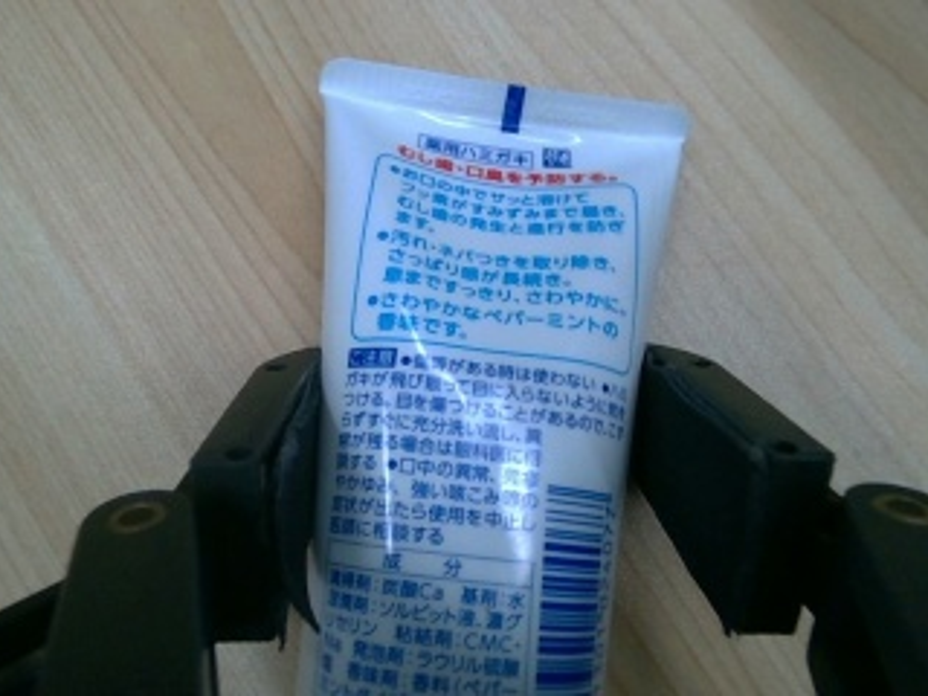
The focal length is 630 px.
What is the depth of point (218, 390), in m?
0.109
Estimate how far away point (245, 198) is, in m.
0.112
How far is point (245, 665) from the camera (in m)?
0.093
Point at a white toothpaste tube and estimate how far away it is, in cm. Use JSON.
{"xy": [503, 181], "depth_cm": 8.4}
